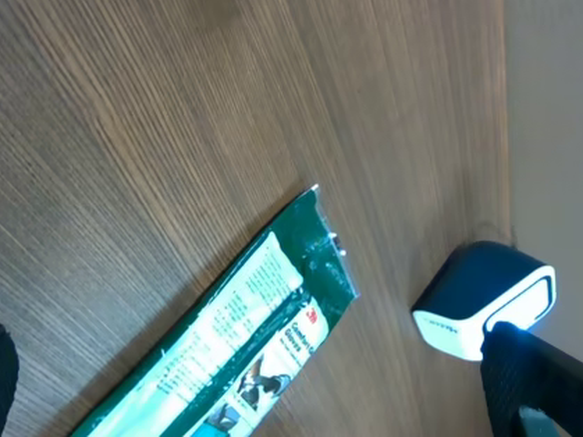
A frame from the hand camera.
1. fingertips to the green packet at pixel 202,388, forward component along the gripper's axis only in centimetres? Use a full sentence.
Measured along the approach axis, the fingertips are short of the green packet at pixel 202,388 by 12.8 centimeters.
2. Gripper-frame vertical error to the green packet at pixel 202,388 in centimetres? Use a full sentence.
In the wrist view, the vertical jog that puts the tool tip in line with the green packet at pixel 202,388 is 16.7 centimeters down.
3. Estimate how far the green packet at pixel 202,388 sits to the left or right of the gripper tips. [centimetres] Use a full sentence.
For the fingers to line up with the green packet at pixel 202,388, the hand should shift 3.1 centimeters to the left.
